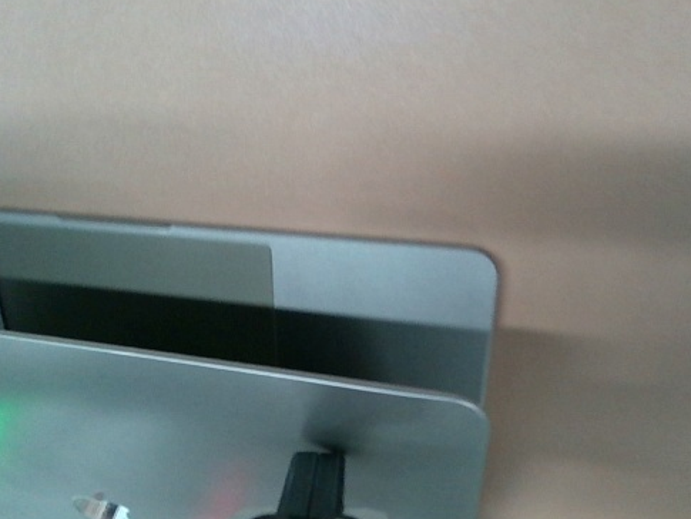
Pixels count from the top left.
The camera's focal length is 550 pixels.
Could you check which is nearer to the camera, the lid at (183, 427) or the trackpad at (126, 260)?
Should be the lid.

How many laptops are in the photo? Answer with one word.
One

How far away from the viewer does point (584, 6) sit?
I'd say 169mm.

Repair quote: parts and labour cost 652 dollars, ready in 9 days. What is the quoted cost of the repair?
652 dollars

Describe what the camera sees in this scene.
A partly open grey laptop rests on a plain tan surface, with its lid in the foreground and part of its base visible beyond it. A dark gripper part pokes in at the bottom edge, and faint green and red reflections show on the lid.

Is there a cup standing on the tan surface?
No, there is no cup in view.

